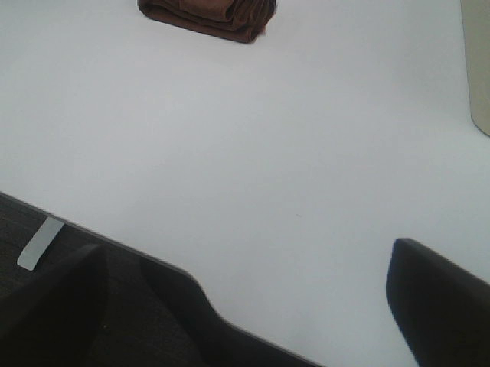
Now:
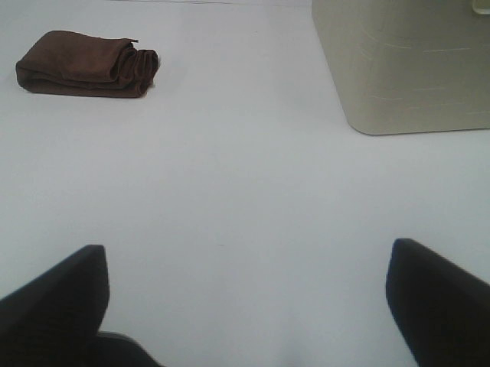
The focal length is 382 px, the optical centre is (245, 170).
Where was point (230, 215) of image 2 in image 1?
[314, 188]
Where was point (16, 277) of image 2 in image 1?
[105, 193]
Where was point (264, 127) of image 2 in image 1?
[372, 103]
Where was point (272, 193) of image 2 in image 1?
[363, 176]
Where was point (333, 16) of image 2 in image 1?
out of view
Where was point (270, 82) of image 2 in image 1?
[391, 54]
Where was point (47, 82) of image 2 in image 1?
[165, 10]
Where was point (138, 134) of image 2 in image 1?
[239, 82]
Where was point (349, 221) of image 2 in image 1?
[443, 229]
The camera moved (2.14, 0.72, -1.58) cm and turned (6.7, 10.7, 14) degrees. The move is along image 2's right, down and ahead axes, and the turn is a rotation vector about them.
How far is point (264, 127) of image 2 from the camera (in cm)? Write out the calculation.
Match in image 1: (372, 103)
Lens distortion: small
Without the rotation = (372, 103) rotated by (-6.7, -10.7, -14) degrees = (282, 131)
Parallax in x = 282 - 264 = 18 px
Pixels from centre = 282 - 245 = 37 px
Depth = (focal length * move right - pixels from centre * move ahead) / parallax = (382 * 2.14 - 37 * (-1.58)) / 18 = (817.48 - (-58.46)) / 18 = 875.94 / 18 = 48.7 cm
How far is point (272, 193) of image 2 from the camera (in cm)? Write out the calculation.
Match in image 1: (363, 176)
Lens distortion: small
Without the rotation = (363, 176) rotated by (-6.7, -10.7, -14) degrees = (293, 200)
Parallax in x = 293 - 272 = 21 px
Pixels from centre = 293 - 245 = 48 px
Depth = (focal length * move right - pixels from centre * move ahead) / parallax = (382 * 2.14 - 48 * (-1.58)) / 21 = (817.48 - (-75.84)) / 21 = 893.32 / 21 = 42.5 cm
